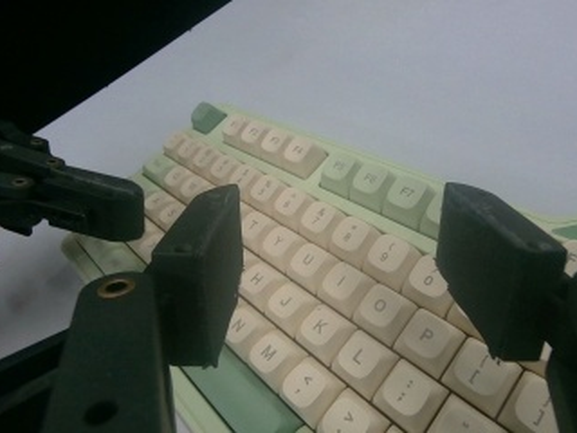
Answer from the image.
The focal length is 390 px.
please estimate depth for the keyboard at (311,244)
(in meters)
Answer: 0.169 m.
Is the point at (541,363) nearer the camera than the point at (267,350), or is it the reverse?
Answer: The point at (541,363).
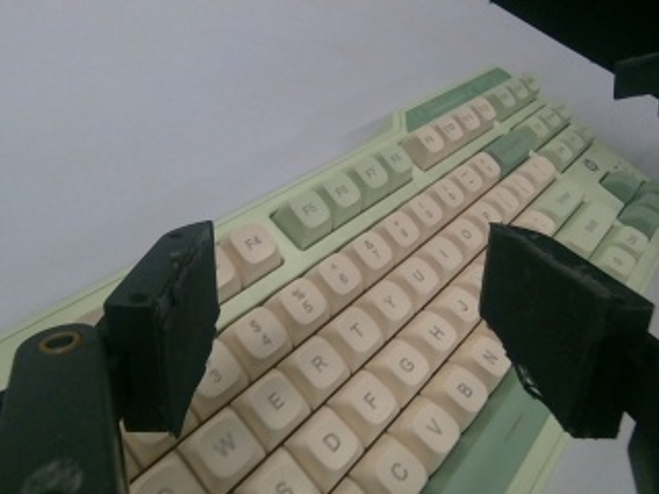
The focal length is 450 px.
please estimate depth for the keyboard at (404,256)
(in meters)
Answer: 0.181 m.
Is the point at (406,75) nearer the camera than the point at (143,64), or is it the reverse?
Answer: The point at (143,64).
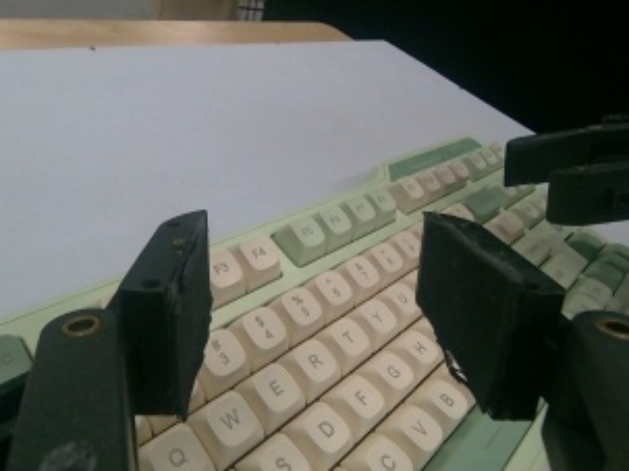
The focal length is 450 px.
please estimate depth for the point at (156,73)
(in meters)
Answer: 0.337 m.
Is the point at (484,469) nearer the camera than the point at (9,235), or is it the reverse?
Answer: The point at (484,469).
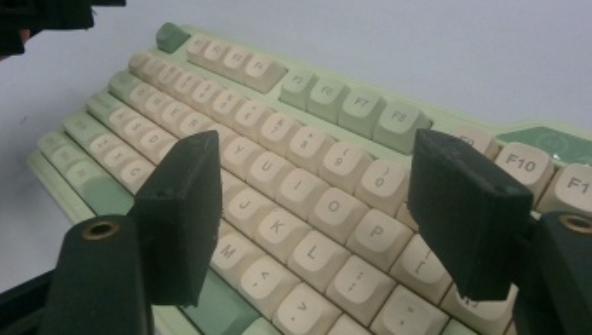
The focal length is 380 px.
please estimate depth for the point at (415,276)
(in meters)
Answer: 0.122 m.
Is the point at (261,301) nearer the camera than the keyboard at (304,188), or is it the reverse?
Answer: The point at (261,301).
